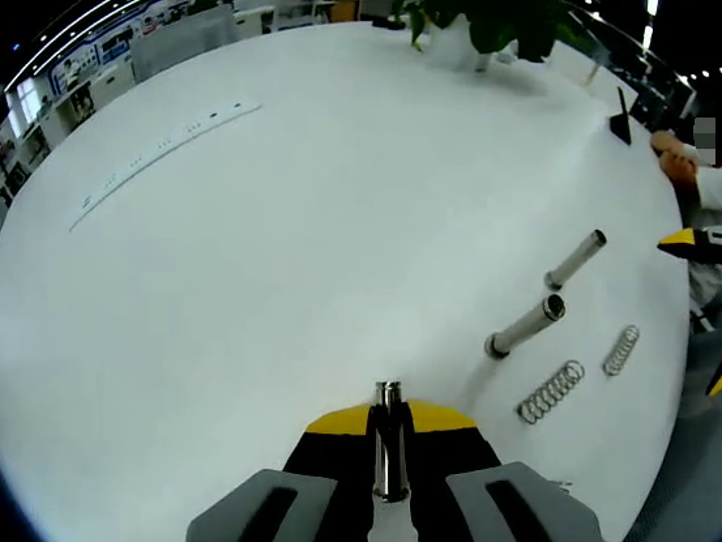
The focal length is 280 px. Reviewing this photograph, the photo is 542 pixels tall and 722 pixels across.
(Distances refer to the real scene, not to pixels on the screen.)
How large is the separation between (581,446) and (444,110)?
379mm

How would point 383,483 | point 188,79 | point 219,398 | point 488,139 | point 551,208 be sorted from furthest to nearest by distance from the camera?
point 188,79 > point 488,139 > point 551,208 > point 219,398 > point 383,483

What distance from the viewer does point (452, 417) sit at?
0.282 feet

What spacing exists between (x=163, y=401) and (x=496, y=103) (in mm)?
529

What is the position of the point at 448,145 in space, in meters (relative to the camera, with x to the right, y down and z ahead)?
(0.088, -0.130, 0.257)

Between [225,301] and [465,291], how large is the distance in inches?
6.00

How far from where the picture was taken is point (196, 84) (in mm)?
367

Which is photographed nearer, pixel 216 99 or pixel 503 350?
pixel 503 350

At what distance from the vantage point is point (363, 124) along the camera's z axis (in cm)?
26.7

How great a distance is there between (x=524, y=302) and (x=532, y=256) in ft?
0.147

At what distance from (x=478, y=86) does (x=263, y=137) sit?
0.383m

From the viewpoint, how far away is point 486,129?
0.288 m

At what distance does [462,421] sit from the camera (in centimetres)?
8.2

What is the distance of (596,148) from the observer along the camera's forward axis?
333 millimetres

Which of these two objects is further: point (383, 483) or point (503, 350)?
point (503, 350)

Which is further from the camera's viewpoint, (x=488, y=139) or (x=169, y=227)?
(x=488, y=139)

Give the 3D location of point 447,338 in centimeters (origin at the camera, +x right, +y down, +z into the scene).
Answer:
(5.0, 4.0, 15.3)

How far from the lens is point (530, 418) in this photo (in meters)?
0.124

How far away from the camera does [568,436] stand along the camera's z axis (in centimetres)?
11.6

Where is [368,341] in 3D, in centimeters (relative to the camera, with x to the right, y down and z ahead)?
(0.4, 3.9, 15.0)

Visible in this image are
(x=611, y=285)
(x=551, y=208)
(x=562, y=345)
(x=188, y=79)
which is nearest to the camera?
(x=562, y=345)

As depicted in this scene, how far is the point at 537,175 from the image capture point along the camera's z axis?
247mm

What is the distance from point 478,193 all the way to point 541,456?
0.209 metres
